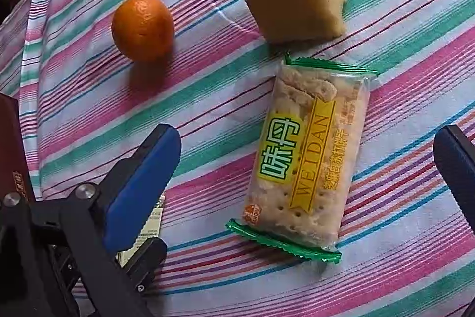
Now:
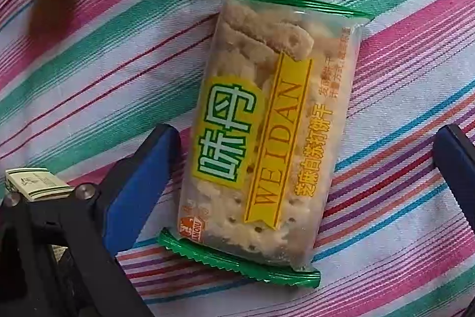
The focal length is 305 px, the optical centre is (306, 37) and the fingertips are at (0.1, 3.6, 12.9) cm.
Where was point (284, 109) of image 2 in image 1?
[317, 132]
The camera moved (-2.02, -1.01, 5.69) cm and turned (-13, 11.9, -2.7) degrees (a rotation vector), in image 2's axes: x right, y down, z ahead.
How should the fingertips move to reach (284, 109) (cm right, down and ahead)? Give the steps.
In image 1: (317, 132)
Lens distortion: small
Corrected for the turn = (317, 132) rotated by (13, -11.9, 2.7) degrees = (251, 60)
Disparity in y = 60 - 109 = -49 px
Pixels from centre = 60 - 37 = 23 px
Depth = (focal length * move down - pixels from centre * move ahead) / disparity = (305 * (-1.01) - 23 * 5.69) / (-49) = (-308.05 - 130.87) / (-49) = -438.92 / (-49) = 9.0 cm
Right of the camera = (x - centre x) * depth / focal length = (284 - 306) * 9.0 / 305 = -0.6 cm
Down from the camera = (y - centre y) * depth / focal length = (109 - 37) * 9.0 / 305 = 2.1 cm
Offset = (right, down, depth) - fingertips = (-0.6, 2.1, 9.0) - (0.1, 3.6, 12.9) = (-0.7, -1.5, -3.9) cm
Would the fingertips close on that exact spot? no
